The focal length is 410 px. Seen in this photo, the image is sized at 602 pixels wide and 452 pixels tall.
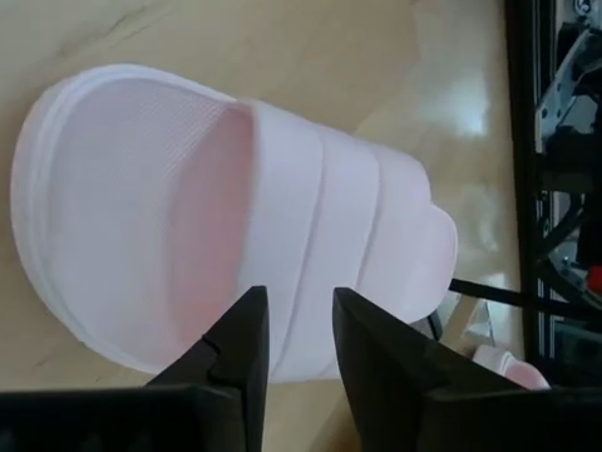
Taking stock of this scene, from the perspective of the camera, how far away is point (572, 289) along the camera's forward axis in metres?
0.512

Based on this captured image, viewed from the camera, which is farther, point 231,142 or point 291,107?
point 291,107

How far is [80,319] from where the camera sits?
105 mm

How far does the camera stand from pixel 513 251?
50.0cm

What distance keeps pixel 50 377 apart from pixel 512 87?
0.428 meters

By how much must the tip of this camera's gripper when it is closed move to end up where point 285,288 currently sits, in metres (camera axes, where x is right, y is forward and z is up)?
(-0.005, 0.016, 0.001)

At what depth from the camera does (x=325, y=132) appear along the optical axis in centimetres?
13.6

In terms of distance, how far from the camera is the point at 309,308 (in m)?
0.133

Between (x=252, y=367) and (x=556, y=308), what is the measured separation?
26.5cm

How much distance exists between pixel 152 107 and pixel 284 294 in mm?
68

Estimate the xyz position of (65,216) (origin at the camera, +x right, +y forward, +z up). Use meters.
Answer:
(-0.060, 0.098, 0.002)

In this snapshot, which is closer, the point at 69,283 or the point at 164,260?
the point at 69,283

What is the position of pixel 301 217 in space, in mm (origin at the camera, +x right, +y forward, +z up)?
(0, 124, 2)

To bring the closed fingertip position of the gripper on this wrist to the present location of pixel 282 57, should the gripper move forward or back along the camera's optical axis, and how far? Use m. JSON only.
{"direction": "forward", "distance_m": 0.065}

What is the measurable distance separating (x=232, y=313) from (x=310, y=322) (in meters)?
0.054

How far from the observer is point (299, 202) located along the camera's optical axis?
4.85 inches

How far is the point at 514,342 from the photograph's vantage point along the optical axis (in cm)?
59.0

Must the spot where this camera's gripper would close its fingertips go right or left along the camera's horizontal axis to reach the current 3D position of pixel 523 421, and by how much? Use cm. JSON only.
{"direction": "right", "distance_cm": 2.2}

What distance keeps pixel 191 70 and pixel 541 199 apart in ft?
1.449

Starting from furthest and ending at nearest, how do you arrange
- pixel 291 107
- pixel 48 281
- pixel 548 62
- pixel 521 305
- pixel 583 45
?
1. pixel 583 45
2. pixel 548 62
3. pixel 521 305
4. pixel 291 107
5. pixel 48 281

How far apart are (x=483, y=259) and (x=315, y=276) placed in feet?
1.118

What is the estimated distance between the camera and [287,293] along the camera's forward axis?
127 mm

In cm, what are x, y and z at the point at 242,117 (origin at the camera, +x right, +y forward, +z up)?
(-1.8, 12.4, 3.3)

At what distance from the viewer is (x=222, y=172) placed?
125mm

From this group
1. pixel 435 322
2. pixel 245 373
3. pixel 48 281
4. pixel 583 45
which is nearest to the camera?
pixel 245 373

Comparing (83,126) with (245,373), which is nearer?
(245,373)

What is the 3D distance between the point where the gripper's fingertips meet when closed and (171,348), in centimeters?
4.9
